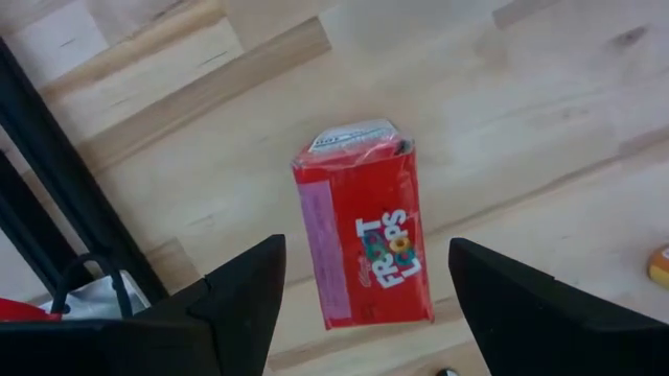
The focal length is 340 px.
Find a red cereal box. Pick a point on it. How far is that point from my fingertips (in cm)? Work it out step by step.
Where the fingertips would meet: pixel (368, 250), depth ≈ 11.0 cm
Red cereal box: pixel (353, 168), depth ≈ 11.0 cm
Forward = object depth − fingertip depth = 11.0 − 11.0 = 0.0 cm
Right of the fingertips ≈ -0.5 cm
Down from the fingertips ≈ -2.6 cm
Total distance = √(forward² + right² + down²) = √(0.0² + (-0.5)² + (-2.6)²) = 2.6 cm
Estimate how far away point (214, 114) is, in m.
0.230
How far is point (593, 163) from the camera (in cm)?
21.9
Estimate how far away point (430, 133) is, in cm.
22.1
